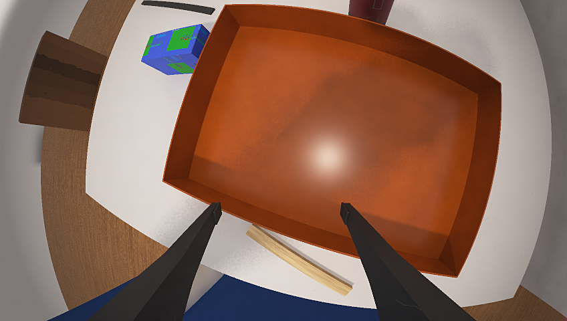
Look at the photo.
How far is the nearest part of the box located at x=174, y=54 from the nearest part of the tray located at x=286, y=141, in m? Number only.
0.005
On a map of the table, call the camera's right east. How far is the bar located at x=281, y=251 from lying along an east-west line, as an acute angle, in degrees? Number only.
33
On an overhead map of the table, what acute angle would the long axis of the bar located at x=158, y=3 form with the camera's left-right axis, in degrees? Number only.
31
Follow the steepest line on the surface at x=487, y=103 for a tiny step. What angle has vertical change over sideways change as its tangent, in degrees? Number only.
90
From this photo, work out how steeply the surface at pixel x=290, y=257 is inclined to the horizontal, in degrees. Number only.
0
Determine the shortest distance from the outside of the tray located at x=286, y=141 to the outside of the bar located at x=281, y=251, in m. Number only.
0.018
